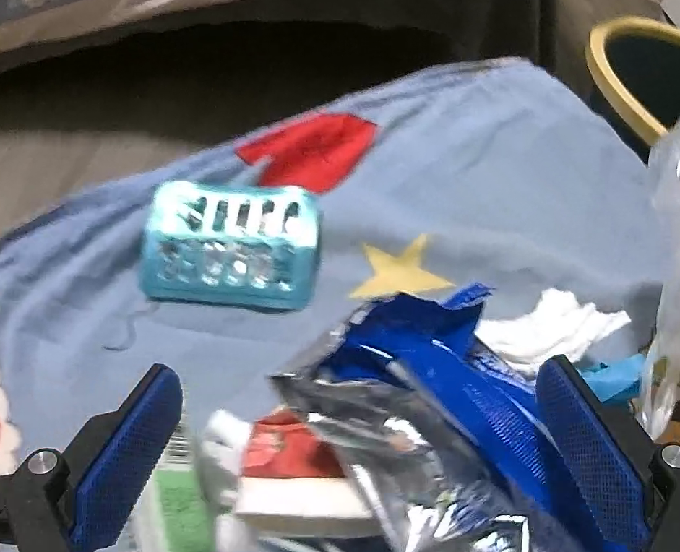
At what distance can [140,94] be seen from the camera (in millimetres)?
706

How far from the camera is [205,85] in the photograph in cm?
70.1

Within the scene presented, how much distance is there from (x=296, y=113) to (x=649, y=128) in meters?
0.515

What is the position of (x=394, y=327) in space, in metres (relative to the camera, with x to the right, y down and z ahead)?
(0.018, 0.017, 0.145)

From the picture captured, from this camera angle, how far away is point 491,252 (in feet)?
0.785

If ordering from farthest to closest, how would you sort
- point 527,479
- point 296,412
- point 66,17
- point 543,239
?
1. point 66,17
2. point 543,239
3. point 296,412
4. point 527,479

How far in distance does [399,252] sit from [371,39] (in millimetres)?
653

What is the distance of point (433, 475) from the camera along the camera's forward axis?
125mm

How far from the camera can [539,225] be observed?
0.811 feet

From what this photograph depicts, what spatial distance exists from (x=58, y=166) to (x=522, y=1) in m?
0.746

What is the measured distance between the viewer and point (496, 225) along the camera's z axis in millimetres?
248

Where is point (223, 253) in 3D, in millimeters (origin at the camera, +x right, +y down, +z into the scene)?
(-63, -11, 235)

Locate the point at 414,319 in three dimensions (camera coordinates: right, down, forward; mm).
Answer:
(25, 15, 149)

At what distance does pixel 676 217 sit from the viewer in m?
0.148

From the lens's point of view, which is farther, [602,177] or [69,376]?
[602,177]

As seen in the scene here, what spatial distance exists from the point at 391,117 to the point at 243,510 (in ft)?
0.830

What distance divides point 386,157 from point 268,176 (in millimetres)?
76

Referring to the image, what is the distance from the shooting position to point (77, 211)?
25.6cm

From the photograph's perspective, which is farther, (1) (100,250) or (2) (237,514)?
(1) (100,250)

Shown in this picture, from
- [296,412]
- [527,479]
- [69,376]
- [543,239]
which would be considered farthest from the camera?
[543,239]

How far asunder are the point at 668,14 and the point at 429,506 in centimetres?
129.4

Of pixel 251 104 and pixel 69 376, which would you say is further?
pixel 251 104

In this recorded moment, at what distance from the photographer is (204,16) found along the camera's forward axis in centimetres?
54.2
